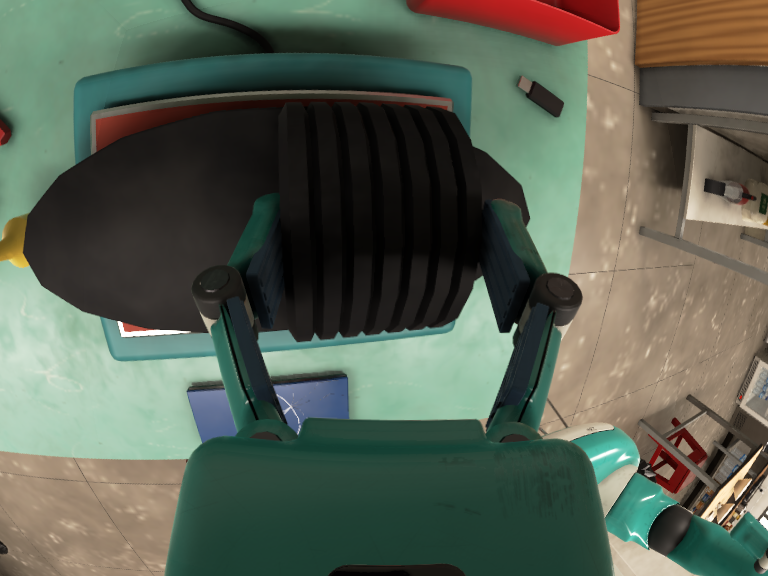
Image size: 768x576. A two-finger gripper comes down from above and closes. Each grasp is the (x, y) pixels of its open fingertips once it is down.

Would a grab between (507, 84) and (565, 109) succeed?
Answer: Yes

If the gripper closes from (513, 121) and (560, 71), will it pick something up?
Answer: No

